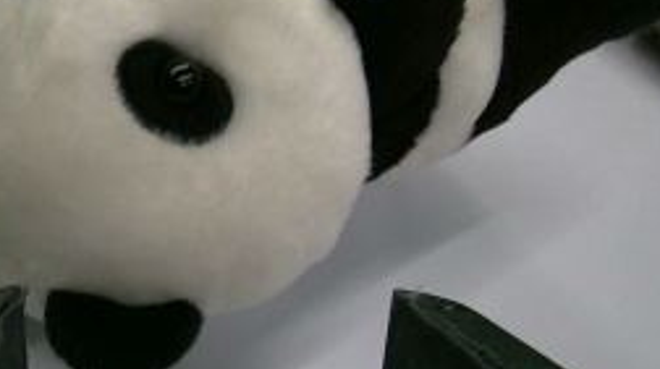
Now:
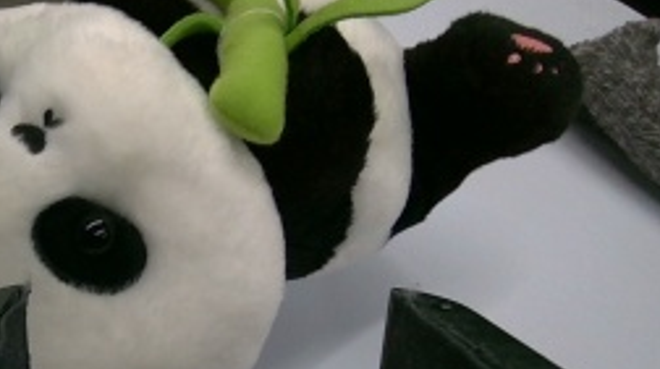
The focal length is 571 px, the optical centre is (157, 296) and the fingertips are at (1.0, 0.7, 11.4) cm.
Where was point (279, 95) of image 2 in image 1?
out of view
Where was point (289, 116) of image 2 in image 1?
out of view
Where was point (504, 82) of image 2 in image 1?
out of view
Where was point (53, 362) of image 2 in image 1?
[133, 214]
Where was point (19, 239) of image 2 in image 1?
[103, 75]
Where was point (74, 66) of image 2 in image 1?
out of view
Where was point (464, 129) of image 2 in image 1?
[564, 6]
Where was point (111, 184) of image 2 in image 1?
[199, 24]
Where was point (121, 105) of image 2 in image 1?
out of view
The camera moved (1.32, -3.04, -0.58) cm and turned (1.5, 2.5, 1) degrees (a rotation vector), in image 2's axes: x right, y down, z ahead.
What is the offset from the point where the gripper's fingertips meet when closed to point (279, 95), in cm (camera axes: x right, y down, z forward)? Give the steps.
In image 1: out of view, so can't triangulate
Depth: about 13.9 cm
Right of the camera = (x - centre x) * depth / focal length = (279 - 157) * 13.9 / 571 = 3.0 cm
Down from the camera = (y - centre y) * depth / focal length = (95 - 296) * 13.9 / 571 = -4.9 cm
Offset = (right, down, depth) - fingertips = (3.0, -4.9, 13.9) - (1.0, 0.7, 11.4) = (2.0, -5.6, 2.5) cm
Is that point where the fingertips would close? no
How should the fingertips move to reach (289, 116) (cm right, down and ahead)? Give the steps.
In image 1: out of view, so can't triangulate
Depth: about 15.4 cm
Right of the camera = (x - centre x) * depth / focal length = (289 - 157) * 15.4 / 571 = 3.6 cm
Down from the camera = (y - centre y) * depth / focal length = (116 - 296) * 15.4 / 571 = -4.9 cm
Offset = (right, down, depth) - fingertips = (3.6, -4.9, 15.4) - (1.0, 0.7, 11.4) = (2.6, -5.6, 4.0) cm
Is that point where the fingertips would close? no
